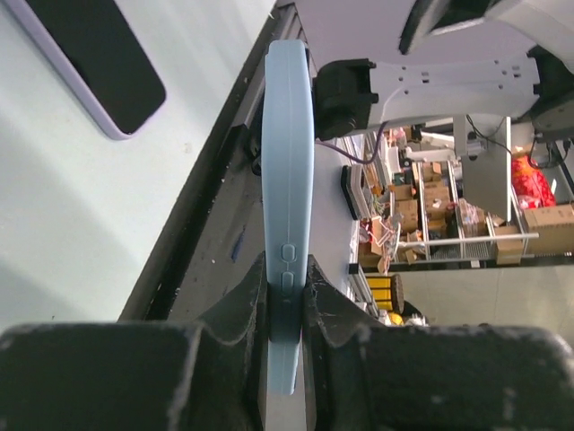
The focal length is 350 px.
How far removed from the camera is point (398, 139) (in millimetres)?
1470

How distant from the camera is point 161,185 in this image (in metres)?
0.30

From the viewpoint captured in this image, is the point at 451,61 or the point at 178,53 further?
the point at 451,61

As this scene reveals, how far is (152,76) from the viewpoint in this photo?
0.933 feet

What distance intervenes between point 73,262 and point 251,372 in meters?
0.20

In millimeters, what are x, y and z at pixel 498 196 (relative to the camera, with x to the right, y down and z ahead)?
(597, -63, 998)

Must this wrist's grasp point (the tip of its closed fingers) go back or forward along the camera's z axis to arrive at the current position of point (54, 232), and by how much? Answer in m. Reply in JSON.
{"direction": "forward", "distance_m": 0.061}

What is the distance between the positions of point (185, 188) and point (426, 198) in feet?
14.16

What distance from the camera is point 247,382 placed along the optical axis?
0.06 meters

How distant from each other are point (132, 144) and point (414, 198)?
4384 mm

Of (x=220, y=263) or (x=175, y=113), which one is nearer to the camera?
(x=175, y=113)

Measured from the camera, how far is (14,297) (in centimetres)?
18.7

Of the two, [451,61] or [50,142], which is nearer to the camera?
[50,142]

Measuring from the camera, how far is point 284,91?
0.273 feet

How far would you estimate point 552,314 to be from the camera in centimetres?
387.4

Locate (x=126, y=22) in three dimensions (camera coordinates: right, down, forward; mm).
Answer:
(-124, -149, 264)

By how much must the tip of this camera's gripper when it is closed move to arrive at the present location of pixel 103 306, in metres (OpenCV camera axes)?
(-0.125, 0.042, 0.087)

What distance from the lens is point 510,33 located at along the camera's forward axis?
633 millimetres

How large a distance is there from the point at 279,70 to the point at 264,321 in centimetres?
6.6

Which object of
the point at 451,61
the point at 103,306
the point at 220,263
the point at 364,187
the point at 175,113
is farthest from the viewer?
the point at 364,187

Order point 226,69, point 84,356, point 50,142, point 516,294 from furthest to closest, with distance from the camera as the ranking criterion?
1. point 516,294
2. point 226,69
3. point 50,142
4. point 84,356

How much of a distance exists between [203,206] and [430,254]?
4.31 meters

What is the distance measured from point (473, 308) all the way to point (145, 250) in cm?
459.2

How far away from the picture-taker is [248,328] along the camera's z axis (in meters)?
0.07

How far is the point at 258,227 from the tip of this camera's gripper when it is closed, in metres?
0.29

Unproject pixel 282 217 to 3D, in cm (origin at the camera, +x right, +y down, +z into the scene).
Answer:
(-0.2, 0.0, 8.9)

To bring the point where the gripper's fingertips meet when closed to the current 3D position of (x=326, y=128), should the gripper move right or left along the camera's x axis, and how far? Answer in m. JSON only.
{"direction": "right", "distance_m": 0.049}
